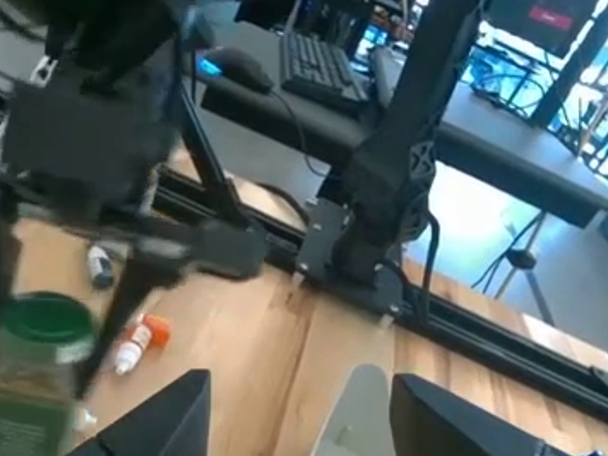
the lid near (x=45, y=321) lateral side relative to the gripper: Left
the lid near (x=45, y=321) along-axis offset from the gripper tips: 136 mm
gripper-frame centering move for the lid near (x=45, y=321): 108 mm to the left; 44 mm down
